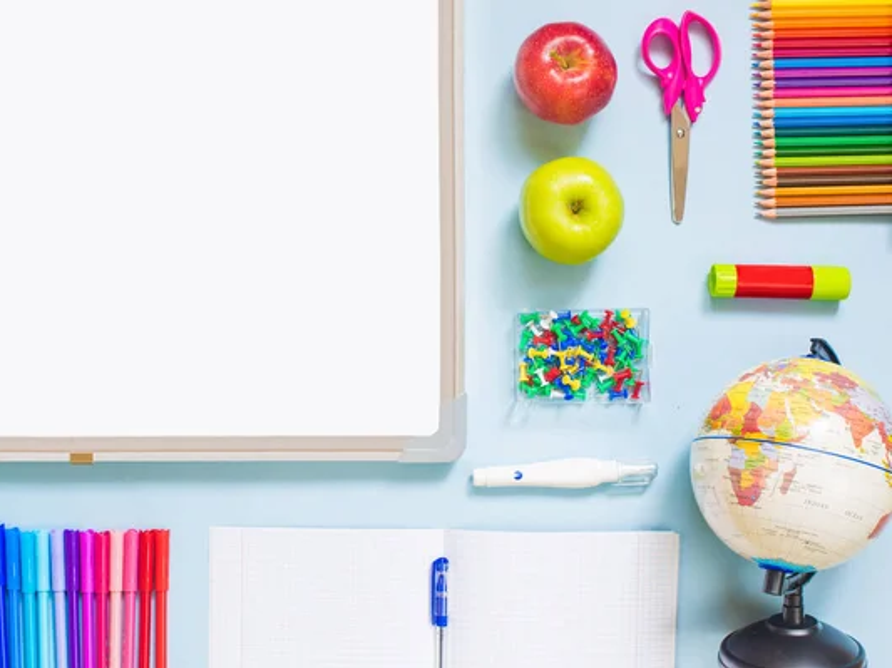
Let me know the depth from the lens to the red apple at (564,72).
1087 millimeters
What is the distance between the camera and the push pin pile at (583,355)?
1138 millimeters
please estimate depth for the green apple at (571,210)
1097 millimeters
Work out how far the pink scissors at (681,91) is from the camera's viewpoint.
1142 millimeters
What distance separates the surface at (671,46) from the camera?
1148 millimeters
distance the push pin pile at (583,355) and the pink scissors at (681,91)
201 millimeters
